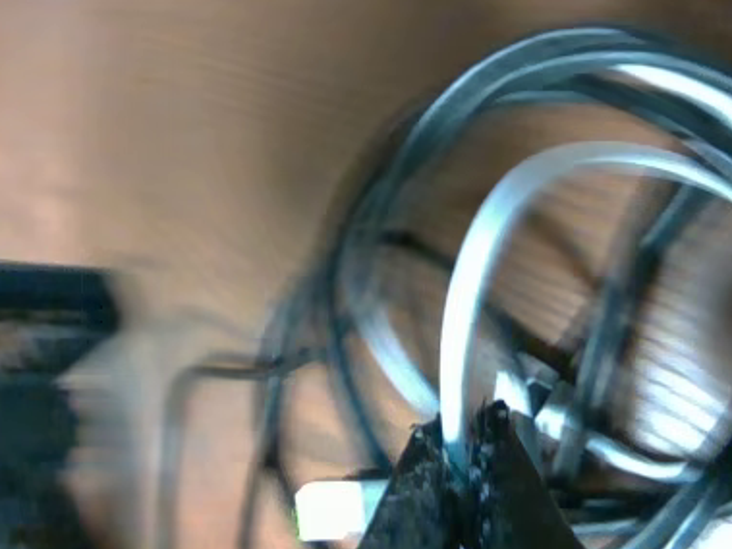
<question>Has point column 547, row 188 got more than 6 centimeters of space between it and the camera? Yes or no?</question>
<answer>Yes.</answer>
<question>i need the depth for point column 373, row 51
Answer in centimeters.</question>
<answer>19.9 centimeters.</answer>
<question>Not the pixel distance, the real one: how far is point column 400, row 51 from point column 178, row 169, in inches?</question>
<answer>6.7 inches.</answer>
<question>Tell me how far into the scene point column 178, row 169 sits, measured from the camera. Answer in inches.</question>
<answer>12.7 inches.</answer>
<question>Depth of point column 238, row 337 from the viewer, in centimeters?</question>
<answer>27.1 centimeters.</answer>
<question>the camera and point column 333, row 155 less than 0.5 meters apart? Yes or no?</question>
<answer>Yes.</answer>
